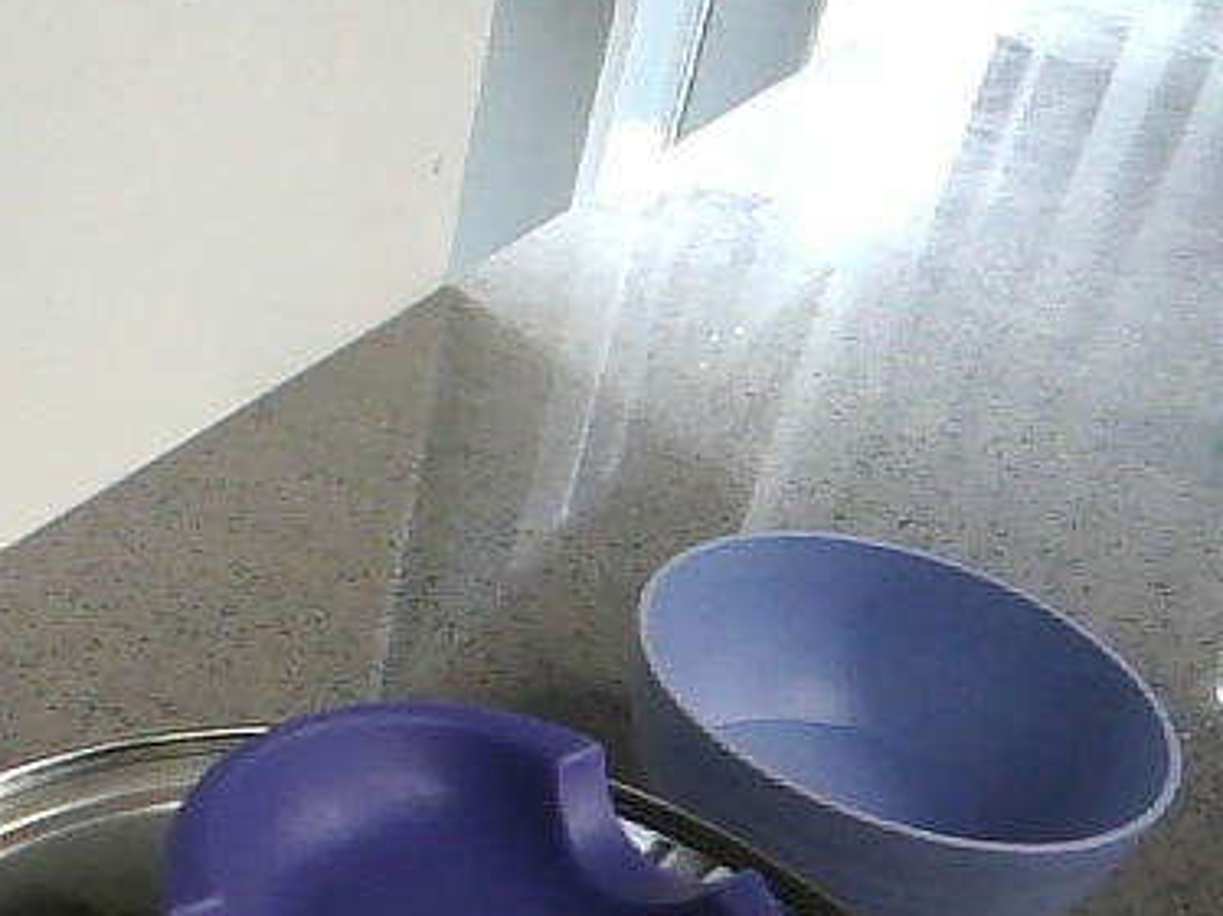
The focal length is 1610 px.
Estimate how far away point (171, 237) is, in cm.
55.3
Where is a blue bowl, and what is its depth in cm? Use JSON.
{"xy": [881, 714], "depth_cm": 51.3}
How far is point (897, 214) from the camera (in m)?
1.00
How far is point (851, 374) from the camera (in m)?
0.78
